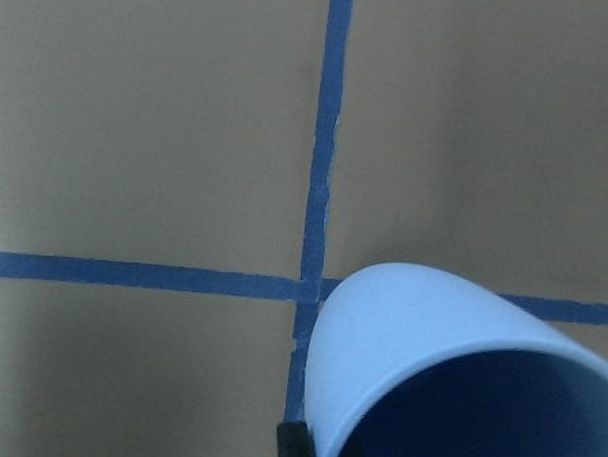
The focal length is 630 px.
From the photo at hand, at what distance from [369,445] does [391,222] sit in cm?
9.0

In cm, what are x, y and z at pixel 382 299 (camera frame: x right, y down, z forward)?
(2.6, 2.4, 21.0)

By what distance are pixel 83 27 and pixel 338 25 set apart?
0.335ft

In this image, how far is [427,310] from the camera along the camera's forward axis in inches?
7.38

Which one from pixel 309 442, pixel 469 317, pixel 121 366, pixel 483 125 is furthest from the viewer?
pixel 483 125

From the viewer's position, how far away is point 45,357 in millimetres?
245

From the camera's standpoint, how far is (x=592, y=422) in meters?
0.18

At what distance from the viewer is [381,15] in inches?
10.33

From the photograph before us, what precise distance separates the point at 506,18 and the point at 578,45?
0.111 ft

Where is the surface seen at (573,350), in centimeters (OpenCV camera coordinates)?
(7.2, 3.3, 17.2)

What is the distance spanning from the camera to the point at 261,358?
258 mm

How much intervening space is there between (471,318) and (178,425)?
0.444 ft

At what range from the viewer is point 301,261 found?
260 millimetres

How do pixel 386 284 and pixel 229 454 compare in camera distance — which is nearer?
pixel 386 284

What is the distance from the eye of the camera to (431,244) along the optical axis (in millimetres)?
268

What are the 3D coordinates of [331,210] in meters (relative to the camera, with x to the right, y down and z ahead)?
(0.011, -0.008, 0.261)

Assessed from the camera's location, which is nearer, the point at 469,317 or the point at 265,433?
the point at 469,317

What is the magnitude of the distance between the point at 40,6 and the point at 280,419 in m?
0.19

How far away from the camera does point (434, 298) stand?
20.2 centimetres

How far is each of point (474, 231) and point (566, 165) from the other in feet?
0.16

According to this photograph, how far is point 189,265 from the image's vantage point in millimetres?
253

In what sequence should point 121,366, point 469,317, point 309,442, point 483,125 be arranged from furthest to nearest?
point 483,125 → point 121,366 → point 469,317 → point 309,442
